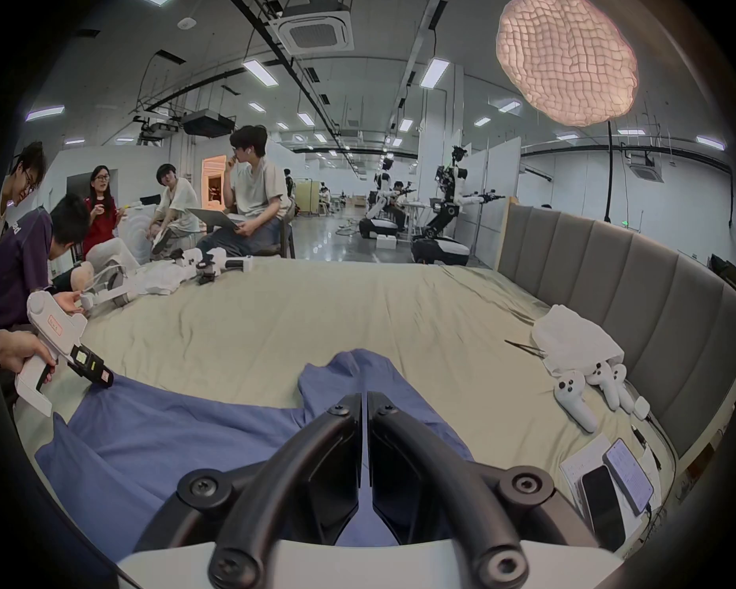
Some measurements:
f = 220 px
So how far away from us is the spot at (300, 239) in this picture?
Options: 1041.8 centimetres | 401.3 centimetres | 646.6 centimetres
401.3 centimetres
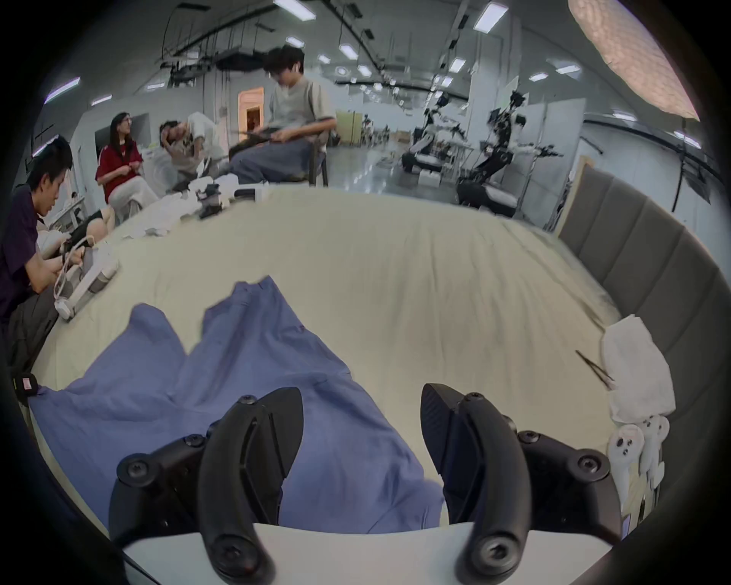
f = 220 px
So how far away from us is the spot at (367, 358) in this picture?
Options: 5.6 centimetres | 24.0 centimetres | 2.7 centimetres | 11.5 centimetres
24.0 centimetres
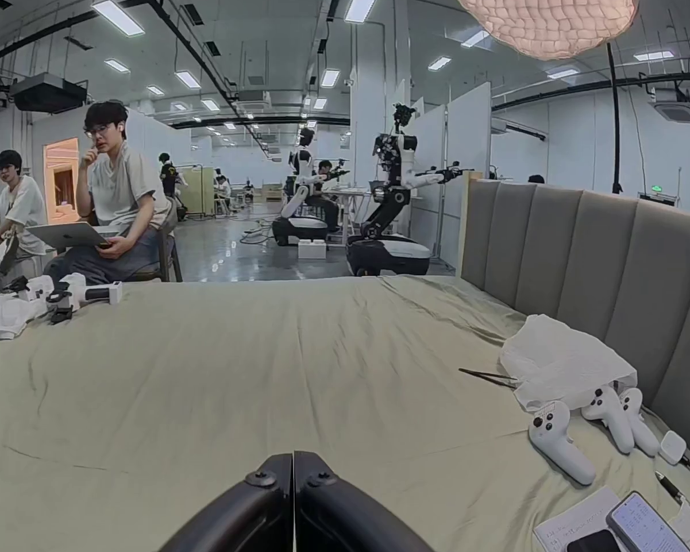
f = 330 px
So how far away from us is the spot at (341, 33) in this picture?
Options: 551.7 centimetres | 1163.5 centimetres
551.7 centimetres
